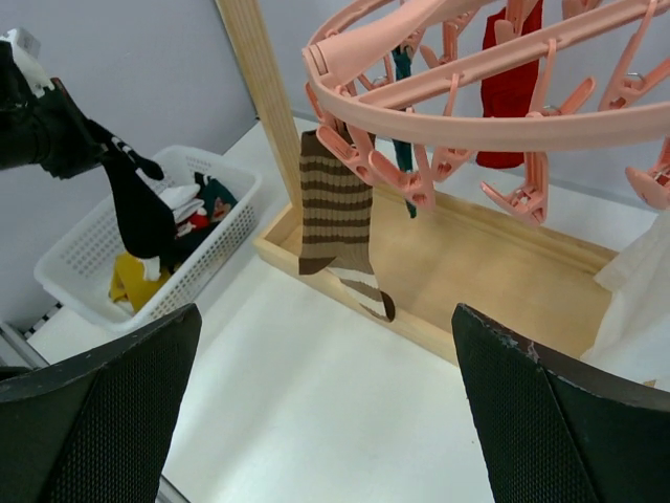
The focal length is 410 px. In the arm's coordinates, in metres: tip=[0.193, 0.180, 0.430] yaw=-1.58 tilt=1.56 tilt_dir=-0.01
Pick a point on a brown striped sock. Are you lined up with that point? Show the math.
Brown striped sock: at (336, 196)
Going straight down, the gripper lands at: (393, 500)
Gap right in the picture: about -0.018 m
Gap up in the picture: about 0.216 m
Picture right, in the arm's axes = (cos(yaw), sin(yaw)) = (cos(-1.58), sin(-1.58)) = (-0.009, -1.000)
Picture up, in the arm's axes = (-sin(yaw), cos(yaw)) = (1.000, -0.009)
Move = gap right * picture right + gap up * picture up = -0.018 * (-0.009, -1.000) + 0.216 * (1.000, -0.009) = (0.216, 0.016) m
New position = tip + move = (0.193, 0.180) + (0.216, 0.016) = (0.409, 0.196) m
Distance to move = sqrt(0.216^2 + 0.016^2) = 0.217 m
Lined up (within 0.02 m)? 0.217 >= 0.02, so no
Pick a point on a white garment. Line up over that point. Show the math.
White garment: at (631, 348)
Going straight down, the gripper lands at: (393, 500)
Gap right in the picture: about 0.203 m
Gap up in the picture: about 0.064 m
Picture right, in the arm's axes = (cos(yaw), sin(yaw)) = (cos(-1.58), sin(-1.58)) = (-0.009, -1.000)
Picture up, in the arm's axes = (-sin(yaw), cos(yaw)) = (1.000, -0.009)
Move = gap right * picture right + gap up * picture up = 0.203 * (-0.009, -1.000) + 0.064 * (1.000, -0.009) = (0.062, -0.204) m
New position = tip + move = (0.193, 0.180) + (0.062, -0.204) = (0.255, -0.024) m
Distance to move = sqrt(0.062^2 + (-0.204)^2) = 0.213 m
Lined up already (within 0.02 m)? 0.213 >= 0.02, so no
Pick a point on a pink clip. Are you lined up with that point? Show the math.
Pink clip: at (624, 89)
Going straight down, the gripper lands at: (393, 500)
Gap right in the picture: about 0.192 m
Gap up in the picture: about 0.178 m
Picture right, in the arm's axes = (cos(yaw), sin(yaw)) = (cos(-1.58), sin(-1.58)) = (-0.009, -1.000)
Picture up, in the arm's axes = (-sin(yaw), cos(yaw)) = (1.000, -0.009)
Move = gap right * picture right + gap up * picture up = 0.192 * (-0.009, -1.000) + 0.178 * (1.000, -0.009) = (0.176, -0.194) m
New position = tip + move = (0.193, 0.180) + (0.176, -0.194) = (0.369, -0.014) m
Distance to move = sqrt(0.176^2 + (-0.194)^2) = 0.262 m
Lined up (within 0.02 m)? 0.262 >= 0.02, so no
